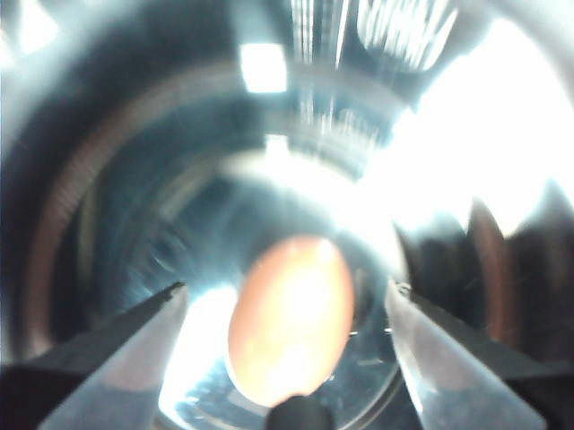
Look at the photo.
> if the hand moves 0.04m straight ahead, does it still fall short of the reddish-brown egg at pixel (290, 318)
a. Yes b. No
b.
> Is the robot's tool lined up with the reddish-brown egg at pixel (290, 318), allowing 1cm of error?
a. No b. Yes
a.
